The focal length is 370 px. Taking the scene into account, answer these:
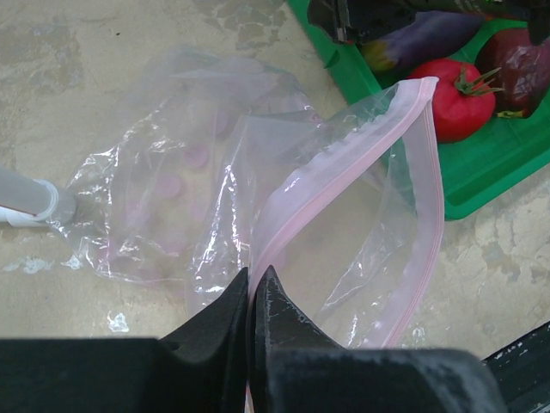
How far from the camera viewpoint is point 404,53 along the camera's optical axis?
33.9cm

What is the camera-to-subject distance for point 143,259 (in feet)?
1.098

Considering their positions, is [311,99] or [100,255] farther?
[311,99]

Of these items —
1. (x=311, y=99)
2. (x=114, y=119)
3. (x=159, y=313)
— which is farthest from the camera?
(x=311, y=99)

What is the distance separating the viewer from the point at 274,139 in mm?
364

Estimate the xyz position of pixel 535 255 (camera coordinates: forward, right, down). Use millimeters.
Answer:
(386, 277, 53)

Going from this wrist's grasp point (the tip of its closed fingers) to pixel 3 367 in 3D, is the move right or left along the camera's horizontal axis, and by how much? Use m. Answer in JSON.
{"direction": "left", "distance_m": 0.016}

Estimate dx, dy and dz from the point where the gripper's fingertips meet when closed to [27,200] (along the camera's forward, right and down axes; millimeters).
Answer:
(111, -168, -30)

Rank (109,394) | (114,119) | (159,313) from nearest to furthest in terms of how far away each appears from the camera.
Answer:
(109,394) → (159,313) → (114,119)

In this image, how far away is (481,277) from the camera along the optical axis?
14.70 inches

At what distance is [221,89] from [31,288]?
253 millimetres

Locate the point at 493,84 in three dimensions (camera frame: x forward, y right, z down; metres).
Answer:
(0.360, 0.216, -0.120)

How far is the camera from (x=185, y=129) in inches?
14.29

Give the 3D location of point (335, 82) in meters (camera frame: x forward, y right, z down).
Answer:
(0.393, 0.064, -0.132)

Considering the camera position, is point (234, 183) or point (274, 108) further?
point (274, 108)

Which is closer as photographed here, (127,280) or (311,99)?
(127,280)

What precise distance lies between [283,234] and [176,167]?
0.250m

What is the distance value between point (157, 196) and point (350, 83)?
0.208 meters

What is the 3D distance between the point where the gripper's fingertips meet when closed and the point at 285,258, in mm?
206

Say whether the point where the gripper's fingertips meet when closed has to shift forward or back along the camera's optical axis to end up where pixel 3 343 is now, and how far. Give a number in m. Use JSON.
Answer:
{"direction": "back", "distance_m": 0.116}

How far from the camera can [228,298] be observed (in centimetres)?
10.3

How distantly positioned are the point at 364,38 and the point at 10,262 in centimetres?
34.4

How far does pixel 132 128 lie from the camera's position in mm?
356

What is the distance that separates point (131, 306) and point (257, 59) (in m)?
0.272

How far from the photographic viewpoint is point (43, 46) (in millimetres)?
360

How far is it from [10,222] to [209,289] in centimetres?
17.3

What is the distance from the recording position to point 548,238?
391mm
